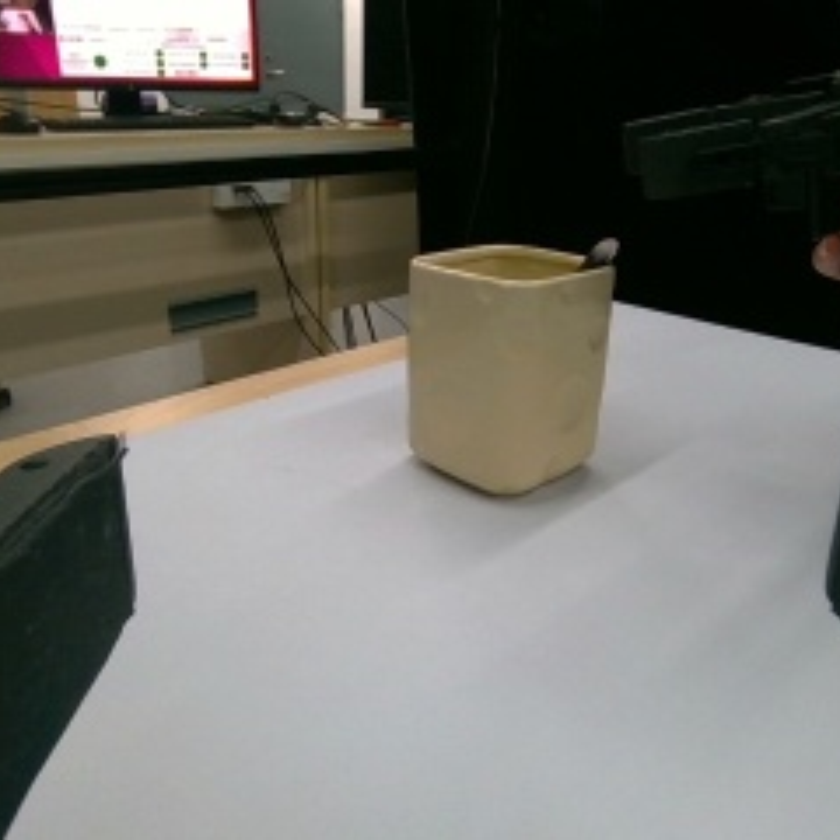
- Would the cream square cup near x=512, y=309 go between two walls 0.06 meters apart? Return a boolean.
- False
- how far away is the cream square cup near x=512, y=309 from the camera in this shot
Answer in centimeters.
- 33.4 centimeters
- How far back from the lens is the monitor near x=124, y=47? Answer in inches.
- 64.3 inches
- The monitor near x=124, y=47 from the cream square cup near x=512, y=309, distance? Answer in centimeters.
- 163.5 centimeters
